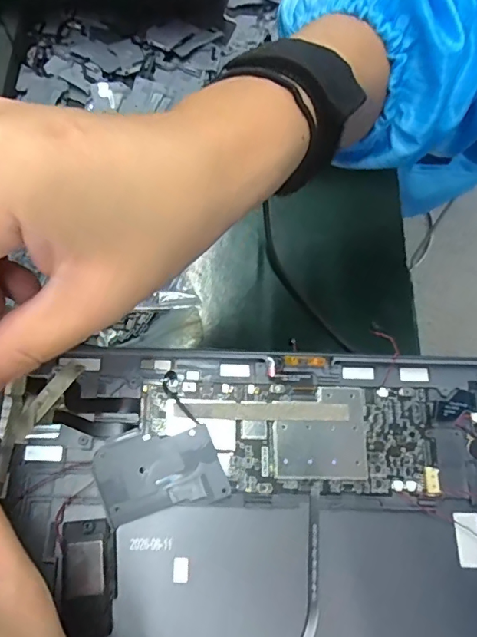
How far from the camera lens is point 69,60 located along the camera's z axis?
454mm

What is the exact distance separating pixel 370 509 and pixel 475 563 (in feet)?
0.143

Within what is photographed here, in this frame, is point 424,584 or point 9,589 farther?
point 424,584

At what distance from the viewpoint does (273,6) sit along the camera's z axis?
499mm

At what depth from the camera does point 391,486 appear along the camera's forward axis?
0.197 meters

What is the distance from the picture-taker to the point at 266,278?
1.346ft

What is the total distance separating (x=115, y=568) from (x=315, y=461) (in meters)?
0.089

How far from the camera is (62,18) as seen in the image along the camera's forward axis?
47.4 centimetres

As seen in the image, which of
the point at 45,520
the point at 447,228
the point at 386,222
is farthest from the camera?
the point at 447,228

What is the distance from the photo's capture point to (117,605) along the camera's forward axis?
0.176 metres

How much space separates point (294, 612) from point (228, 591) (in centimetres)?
2.6

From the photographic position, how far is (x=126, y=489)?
0.184 m

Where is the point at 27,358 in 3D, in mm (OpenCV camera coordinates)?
(-66, 12, 146)

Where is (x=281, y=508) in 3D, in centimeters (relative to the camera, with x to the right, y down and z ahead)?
(1.7, 7.7, 19.4)

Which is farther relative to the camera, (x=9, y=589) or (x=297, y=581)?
(x=297, y=581)

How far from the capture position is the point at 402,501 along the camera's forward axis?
19.6 centimetres

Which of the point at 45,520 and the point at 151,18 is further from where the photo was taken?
the point at 151,18

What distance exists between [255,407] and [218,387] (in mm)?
18

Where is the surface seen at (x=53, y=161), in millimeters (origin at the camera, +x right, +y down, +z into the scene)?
(-49, -41, 125)

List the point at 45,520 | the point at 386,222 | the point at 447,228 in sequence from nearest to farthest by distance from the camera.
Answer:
the point at 45,520 < the point at 386,222 < the point at 447,228

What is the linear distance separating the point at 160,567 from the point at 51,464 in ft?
0.195

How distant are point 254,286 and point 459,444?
0.232 meters

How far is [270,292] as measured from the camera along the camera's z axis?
40.8 centimetres
